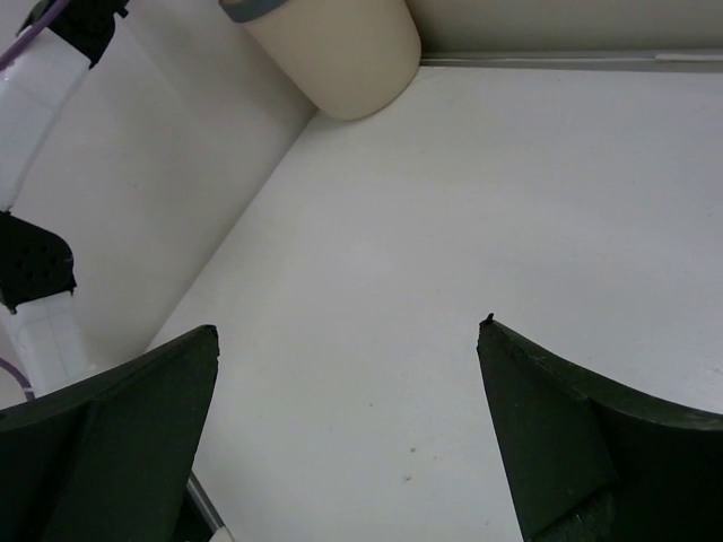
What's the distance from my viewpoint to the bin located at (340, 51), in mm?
Around 634 mm.
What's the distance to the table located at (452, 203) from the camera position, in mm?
Around 559 mm.
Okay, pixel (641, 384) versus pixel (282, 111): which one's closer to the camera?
Pixel (641, 384).
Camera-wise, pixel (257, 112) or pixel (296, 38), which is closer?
Pixel (296, 38).
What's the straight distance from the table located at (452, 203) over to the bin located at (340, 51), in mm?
Around 282 mm.
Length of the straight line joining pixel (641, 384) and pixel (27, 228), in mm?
Around 556 mm.
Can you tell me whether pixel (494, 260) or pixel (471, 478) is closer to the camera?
Pixel (471, 478).
